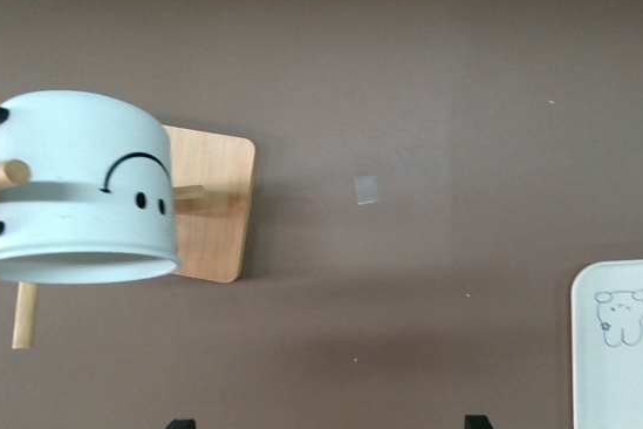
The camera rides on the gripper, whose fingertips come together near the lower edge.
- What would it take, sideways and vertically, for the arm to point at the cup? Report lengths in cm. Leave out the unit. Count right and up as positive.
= [-12.4, 8.8]
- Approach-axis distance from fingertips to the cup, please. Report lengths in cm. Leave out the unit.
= 6.1
